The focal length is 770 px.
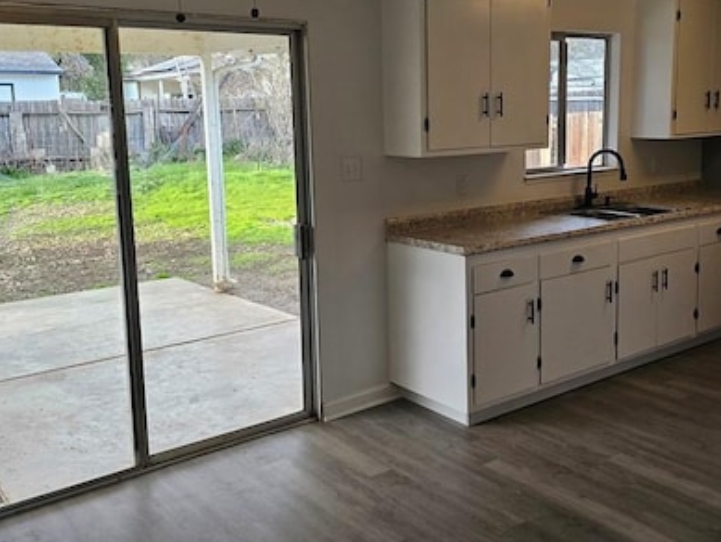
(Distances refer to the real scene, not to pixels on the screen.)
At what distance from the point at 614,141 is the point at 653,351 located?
1426mm

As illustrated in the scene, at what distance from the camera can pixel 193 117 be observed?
137 inches

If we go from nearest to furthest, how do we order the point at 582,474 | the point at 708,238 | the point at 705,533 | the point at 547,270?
the point at 705,533, the point at 582,474, the point at 547,270, the point at 708,238

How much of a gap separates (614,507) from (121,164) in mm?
2424

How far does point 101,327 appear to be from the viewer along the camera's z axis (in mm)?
3438

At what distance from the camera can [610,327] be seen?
166 inches

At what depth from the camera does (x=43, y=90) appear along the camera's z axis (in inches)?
122

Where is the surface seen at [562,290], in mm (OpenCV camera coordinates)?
(1053, 101, 3957)

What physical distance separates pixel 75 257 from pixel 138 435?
2.74 feet

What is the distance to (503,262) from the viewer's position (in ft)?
12.2

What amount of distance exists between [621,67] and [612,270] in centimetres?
156

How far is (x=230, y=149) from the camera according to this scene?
12.0ft

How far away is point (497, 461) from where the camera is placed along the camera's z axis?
344 centimetres

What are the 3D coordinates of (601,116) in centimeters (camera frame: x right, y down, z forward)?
(162, -104, 503)

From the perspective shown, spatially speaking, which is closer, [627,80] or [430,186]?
[430,186]

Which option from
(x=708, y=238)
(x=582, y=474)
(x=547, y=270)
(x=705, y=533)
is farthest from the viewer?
(x=708, y=238)

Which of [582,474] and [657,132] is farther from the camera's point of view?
[657,132]

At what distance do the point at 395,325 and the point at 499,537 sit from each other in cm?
147

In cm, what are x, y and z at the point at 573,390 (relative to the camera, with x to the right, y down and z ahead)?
(118, 66, 422)

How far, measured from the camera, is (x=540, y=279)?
152 inches

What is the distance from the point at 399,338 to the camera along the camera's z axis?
161 inches

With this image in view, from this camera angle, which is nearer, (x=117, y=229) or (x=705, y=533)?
(x=705, y=533)

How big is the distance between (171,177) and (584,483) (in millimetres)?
2215
